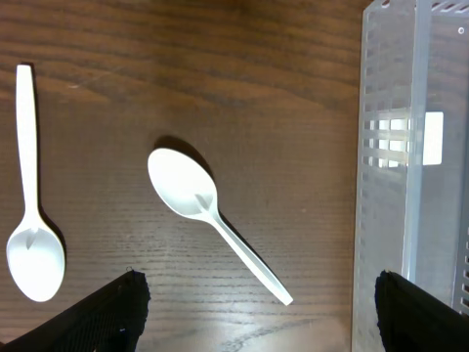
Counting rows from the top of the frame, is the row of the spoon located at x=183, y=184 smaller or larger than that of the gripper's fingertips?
The row number is smaller for the spoon located at x=183, y=184.
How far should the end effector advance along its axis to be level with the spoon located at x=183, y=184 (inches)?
Something like 5.5 inches.
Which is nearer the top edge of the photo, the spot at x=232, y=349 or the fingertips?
The fingertips are nearer the top of the photo than the spot at x=232, y=349.
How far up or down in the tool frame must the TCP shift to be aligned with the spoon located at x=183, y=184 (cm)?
Shift 3.7 centimetres down.
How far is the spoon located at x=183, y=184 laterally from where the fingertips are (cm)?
Just about 5.5 centimetres to the left.
